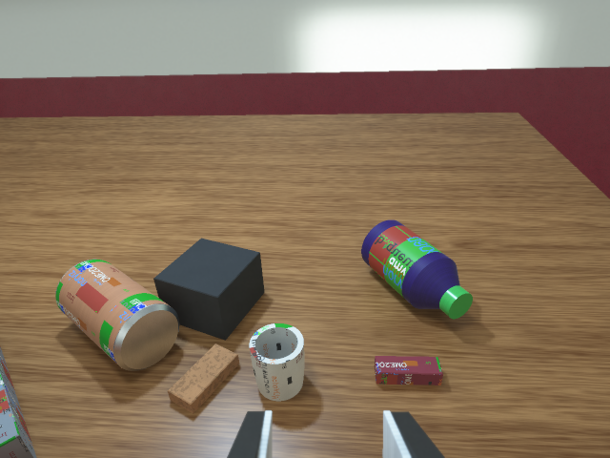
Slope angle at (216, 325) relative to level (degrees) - 90 deg
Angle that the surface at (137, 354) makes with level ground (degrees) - 90 deg
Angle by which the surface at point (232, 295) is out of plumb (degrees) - 0 deg
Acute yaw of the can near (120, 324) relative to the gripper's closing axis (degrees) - 41 deg
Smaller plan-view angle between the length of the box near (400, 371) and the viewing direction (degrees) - 86 deg
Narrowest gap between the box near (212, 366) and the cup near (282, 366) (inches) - 1 inch
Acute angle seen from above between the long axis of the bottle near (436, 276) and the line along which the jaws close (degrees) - 63 deg
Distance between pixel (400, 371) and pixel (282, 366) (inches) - 4 inches
